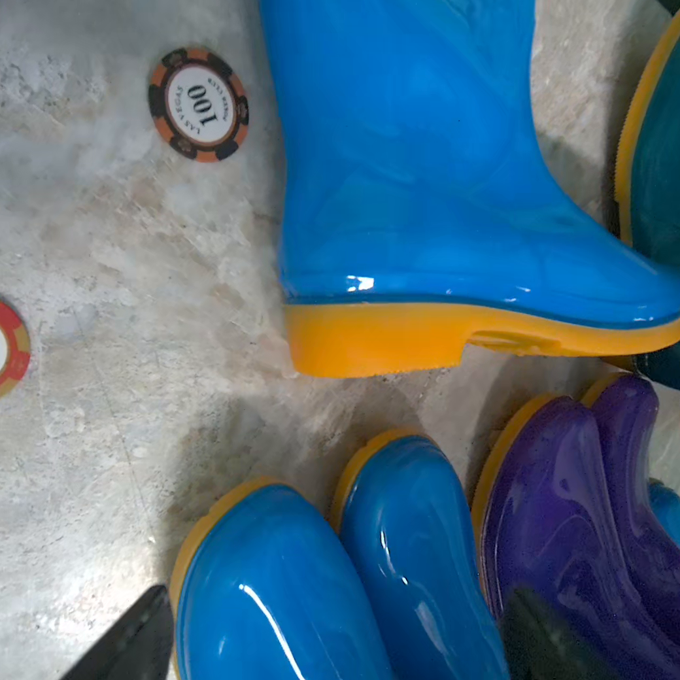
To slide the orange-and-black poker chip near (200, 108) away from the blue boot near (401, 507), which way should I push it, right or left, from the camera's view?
left
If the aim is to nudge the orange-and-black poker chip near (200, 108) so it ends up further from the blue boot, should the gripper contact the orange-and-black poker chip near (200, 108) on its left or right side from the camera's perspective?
right
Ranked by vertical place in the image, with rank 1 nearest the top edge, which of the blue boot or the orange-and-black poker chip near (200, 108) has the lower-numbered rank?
the orange-and-black poker chip
